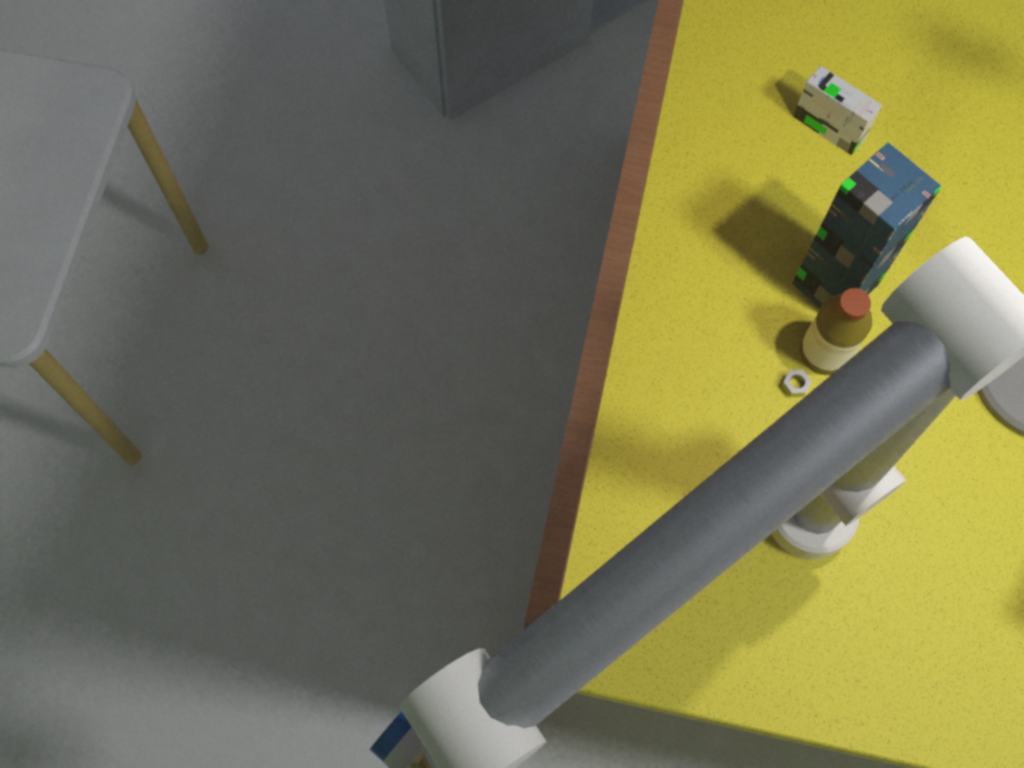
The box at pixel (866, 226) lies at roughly 3.8ft from the camera.
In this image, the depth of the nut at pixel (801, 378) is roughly 4.2ft.
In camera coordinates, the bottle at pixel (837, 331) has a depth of 4.0ft.
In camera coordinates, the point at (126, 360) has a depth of 6.5ft.
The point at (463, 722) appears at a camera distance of 2.5ft.
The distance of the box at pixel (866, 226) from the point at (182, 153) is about 4.4ft.
